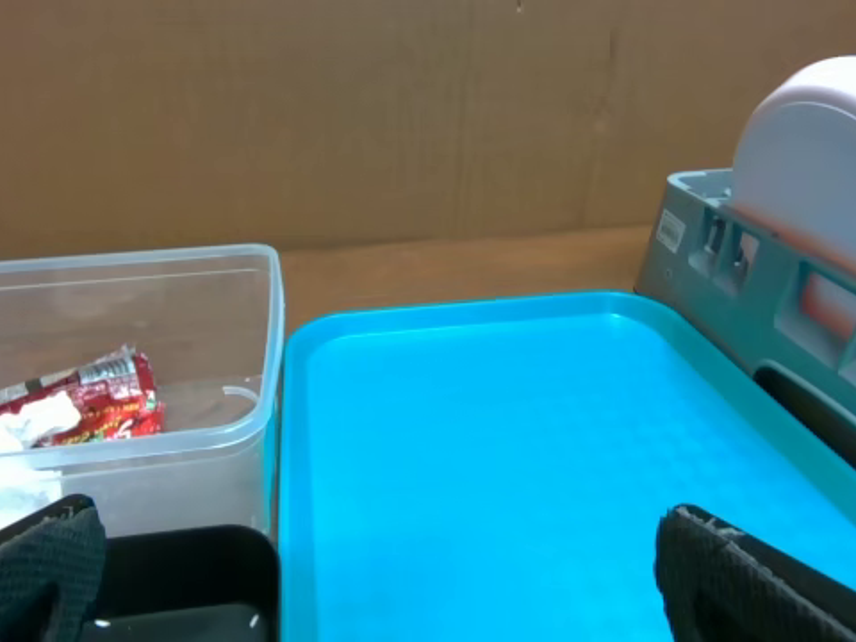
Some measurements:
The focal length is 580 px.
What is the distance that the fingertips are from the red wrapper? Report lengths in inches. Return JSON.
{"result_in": 12.0}
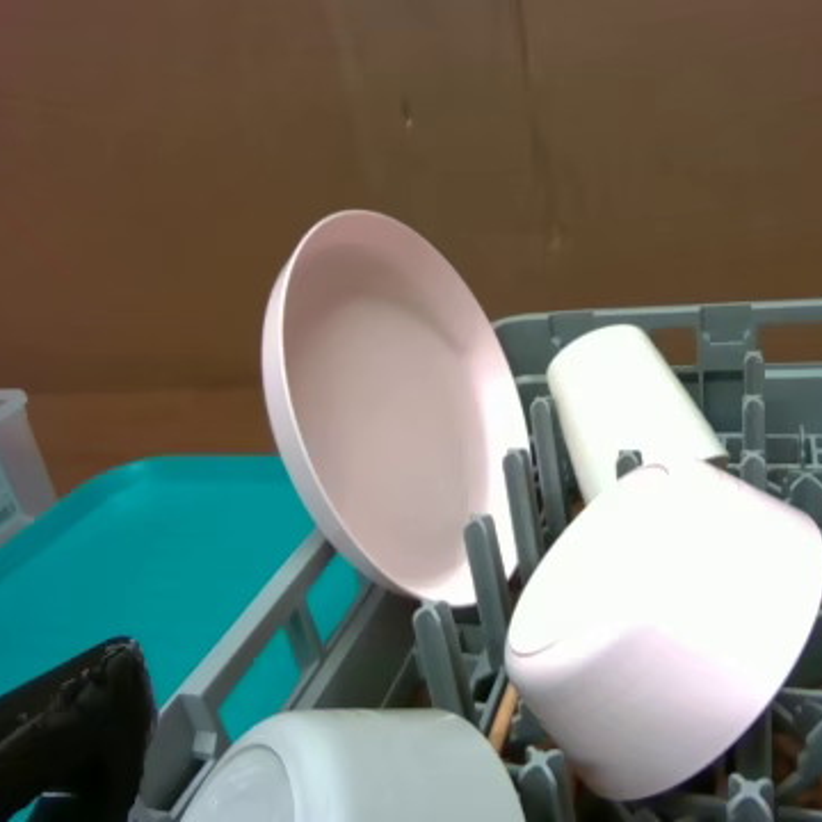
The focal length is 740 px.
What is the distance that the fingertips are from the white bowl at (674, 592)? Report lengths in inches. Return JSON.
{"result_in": 4.9}
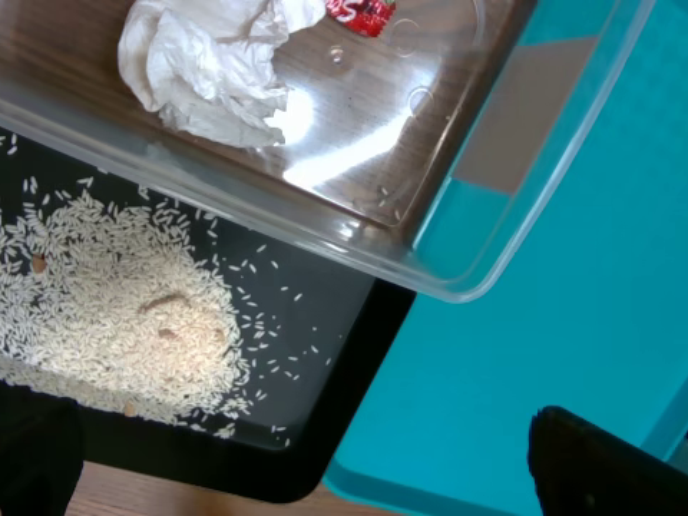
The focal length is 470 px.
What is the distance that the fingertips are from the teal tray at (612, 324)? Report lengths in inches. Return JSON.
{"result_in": 14.0}
